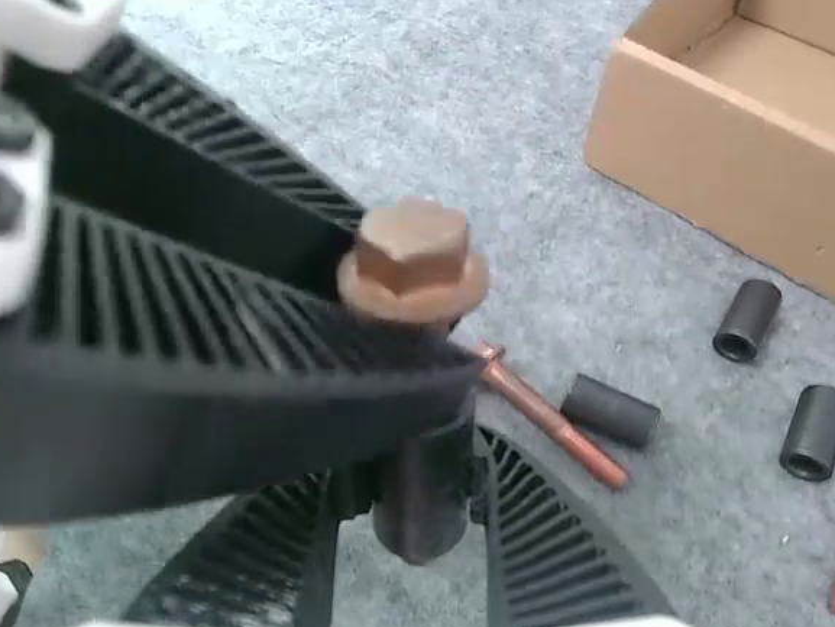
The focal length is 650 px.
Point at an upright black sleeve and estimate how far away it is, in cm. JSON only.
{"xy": [421, 482], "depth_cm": 11.5}
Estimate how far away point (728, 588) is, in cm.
22.6
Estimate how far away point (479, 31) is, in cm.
39.0
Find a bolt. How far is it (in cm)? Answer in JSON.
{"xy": [411, 259], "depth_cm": 7.4}
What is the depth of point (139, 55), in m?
0.09
